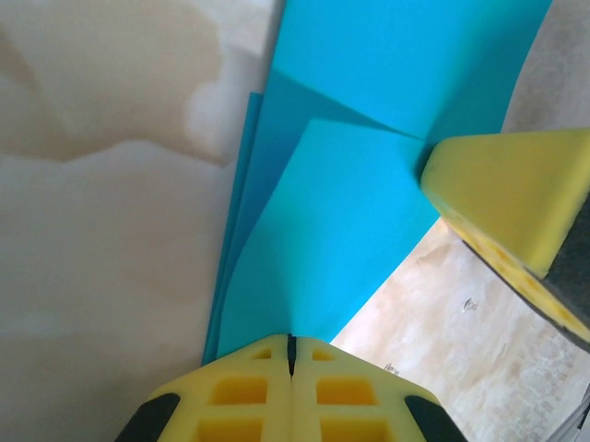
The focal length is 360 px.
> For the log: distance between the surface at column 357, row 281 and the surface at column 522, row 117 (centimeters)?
Estimated: 9.5 centimetres.
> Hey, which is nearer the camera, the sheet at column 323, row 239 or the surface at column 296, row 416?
The surface at column 296, row 416 is closest.
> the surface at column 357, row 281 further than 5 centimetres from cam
Yes.
